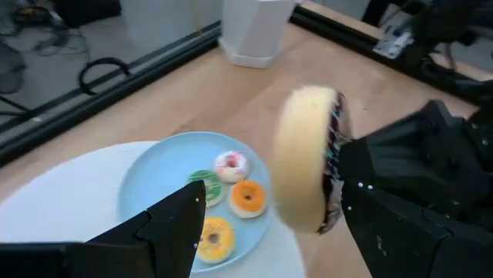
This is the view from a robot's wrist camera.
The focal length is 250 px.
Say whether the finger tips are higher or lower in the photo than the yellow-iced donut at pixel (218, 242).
Higher.
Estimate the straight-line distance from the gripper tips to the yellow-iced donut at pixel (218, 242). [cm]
19.6 cm.
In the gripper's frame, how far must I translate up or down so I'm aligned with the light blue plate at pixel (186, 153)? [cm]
Down: 8.2 cm.
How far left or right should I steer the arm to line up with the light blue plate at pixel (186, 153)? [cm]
Left: 10.0 cm.
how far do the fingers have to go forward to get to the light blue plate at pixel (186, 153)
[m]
0.232 m.
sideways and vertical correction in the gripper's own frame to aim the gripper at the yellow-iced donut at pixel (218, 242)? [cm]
Left: 4.4 cm, down: 14.4 cm.
